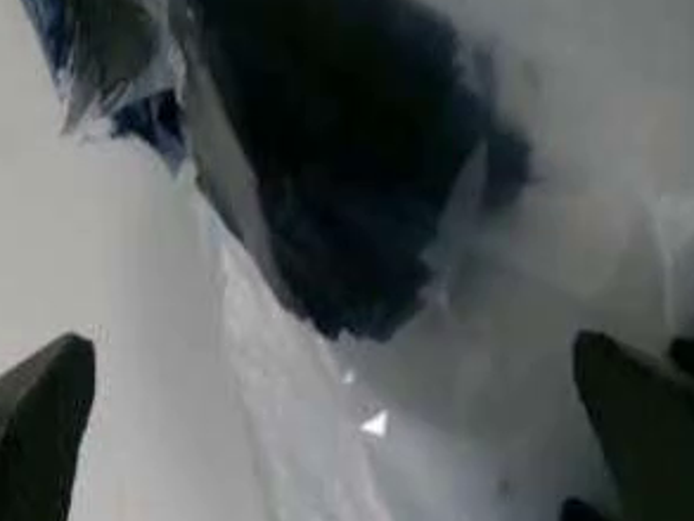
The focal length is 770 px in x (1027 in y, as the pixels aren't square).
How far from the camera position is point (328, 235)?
13.2cm

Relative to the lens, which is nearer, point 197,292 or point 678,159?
point 678,159

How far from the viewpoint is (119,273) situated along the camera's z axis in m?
0.212

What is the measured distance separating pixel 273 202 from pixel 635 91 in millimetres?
60

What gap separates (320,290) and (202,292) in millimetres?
73

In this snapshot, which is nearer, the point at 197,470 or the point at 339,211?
the point at 339,211

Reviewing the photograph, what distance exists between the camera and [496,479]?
167 millimetres

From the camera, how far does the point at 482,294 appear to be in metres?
0.154

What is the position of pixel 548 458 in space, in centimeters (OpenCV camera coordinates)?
(4.1, 3.1, 16.0)

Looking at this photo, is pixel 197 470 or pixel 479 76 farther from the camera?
pixel 197 470

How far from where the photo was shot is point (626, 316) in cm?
14.3

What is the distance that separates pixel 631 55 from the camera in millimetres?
130

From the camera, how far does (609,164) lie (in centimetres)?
13.7

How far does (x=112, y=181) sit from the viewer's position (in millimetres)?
203

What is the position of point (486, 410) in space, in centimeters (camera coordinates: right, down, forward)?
(2.9, 2.4, 16.3)

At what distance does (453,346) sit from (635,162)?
0.045 meters

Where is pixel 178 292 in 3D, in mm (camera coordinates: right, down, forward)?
(-46, 7, 204)

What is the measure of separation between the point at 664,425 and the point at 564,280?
0.038m

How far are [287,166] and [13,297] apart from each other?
150mm

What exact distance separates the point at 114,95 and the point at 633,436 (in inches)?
3.93

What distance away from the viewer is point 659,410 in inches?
4.48
